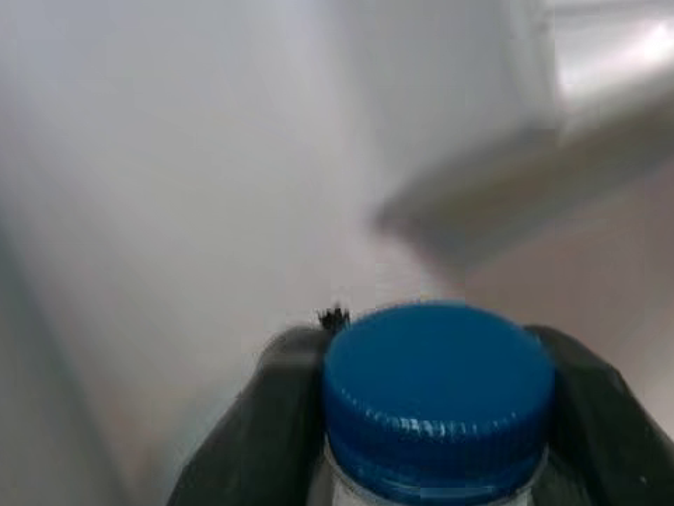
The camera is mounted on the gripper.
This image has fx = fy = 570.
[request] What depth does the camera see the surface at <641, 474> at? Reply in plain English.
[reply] Looking through the camera, the surface at <641, 474> is about 5.9 cm away.
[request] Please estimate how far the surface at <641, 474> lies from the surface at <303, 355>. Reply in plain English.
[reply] The direct distance between the surface at <641, 474> and the surface at <303, 355> works out to 4.3 cm.
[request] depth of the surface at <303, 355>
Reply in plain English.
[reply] The surface at <303, 355> is at a depth of 7.7 cm.
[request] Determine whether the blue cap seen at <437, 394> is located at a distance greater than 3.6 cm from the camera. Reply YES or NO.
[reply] YES
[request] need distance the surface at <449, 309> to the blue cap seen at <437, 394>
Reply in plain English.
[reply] The distance from the surface at <449, 309> to the blue cap seen at <437, 394> is 2.0 cm.
